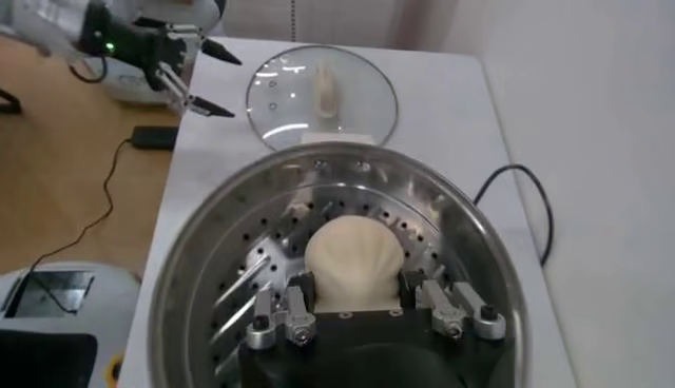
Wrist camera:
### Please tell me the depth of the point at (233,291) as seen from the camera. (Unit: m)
0.332 metres

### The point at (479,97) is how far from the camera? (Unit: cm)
70.0 centimetres

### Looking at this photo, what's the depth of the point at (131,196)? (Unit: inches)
50.1 inches

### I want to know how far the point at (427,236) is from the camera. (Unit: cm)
37.0 centimetres

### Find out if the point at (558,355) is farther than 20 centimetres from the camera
yes

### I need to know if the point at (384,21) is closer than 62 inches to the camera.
yes

